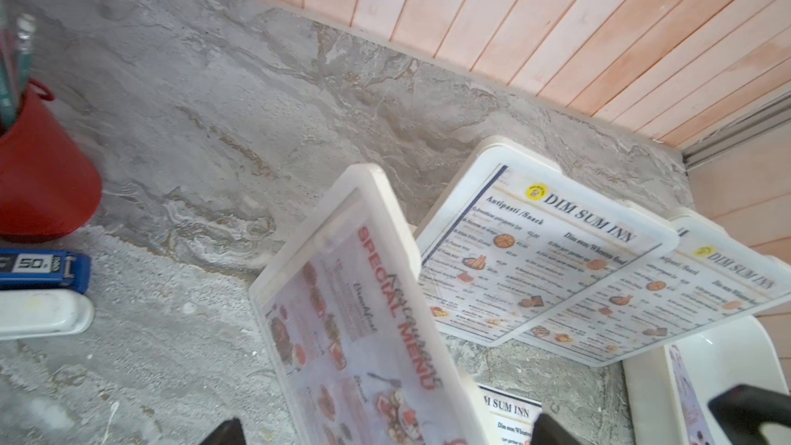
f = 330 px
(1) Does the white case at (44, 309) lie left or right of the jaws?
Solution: left
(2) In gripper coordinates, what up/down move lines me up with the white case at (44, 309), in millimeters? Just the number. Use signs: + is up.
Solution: -59
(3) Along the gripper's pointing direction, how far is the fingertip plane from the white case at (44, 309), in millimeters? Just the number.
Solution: 130
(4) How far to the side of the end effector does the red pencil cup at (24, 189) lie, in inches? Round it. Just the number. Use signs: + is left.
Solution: +10
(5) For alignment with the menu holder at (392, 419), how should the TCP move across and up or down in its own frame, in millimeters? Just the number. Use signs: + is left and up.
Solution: -4, -77
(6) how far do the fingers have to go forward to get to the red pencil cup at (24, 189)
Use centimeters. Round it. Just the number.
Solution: 16
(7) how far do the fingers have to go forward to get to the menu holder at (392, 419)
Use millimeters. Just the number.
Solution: 60
